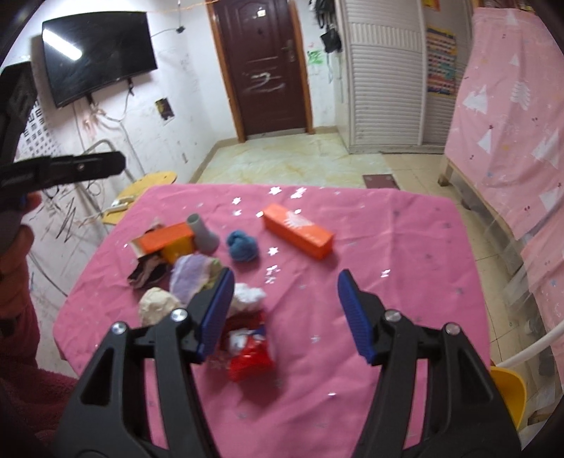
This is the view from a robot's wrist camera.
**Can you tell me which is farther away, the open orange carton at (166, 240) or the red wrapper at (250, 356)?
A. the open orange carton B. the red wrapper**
A.

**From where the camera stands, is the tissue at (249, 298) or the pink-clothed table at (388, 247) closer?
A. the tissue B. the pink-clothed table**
A.

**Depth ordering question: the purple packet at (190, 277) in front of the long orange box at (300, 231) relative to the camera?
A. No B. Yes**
B.

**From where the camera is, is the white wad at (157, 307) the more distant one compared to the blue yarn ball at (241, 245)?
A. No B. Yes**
A.

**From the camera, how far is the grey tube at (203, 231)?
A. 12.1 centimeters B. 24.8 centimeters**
B.

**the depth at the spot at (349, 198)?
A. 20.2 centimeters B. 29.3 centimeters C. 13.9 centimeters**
B.

